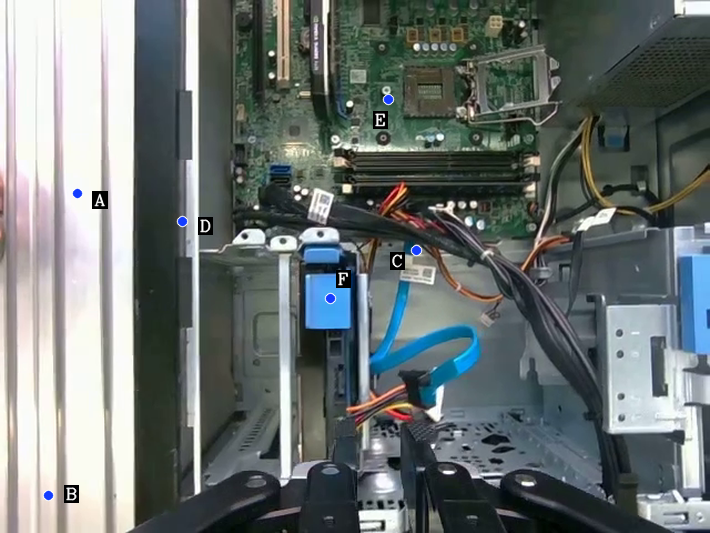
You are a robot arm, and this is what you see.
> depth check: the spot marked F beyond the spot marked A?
no
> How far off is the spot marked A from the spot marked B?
The segment joining the spot marked B and the spot marked A has a length of 25.3 centimetres.
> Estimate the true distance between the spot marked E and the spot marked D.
The spot marked D lies at a distance from the spot marked E of about 22.5 centimetres.
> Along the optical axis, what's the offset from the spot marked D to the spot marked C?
Taking the spot marked D as the reference, the spot marked C is farther away by 11.3 centimetres.
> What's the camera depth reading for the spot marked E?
The spot marked E has a depth from the camera of 35.8 centimetres.
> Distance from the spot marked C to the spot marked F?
The spot marked F and the spot marked C are 11.8 centimetres apart.
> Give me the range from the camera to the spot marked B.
The camera sees the spot marked B at a depth of 36.1 centimetres.
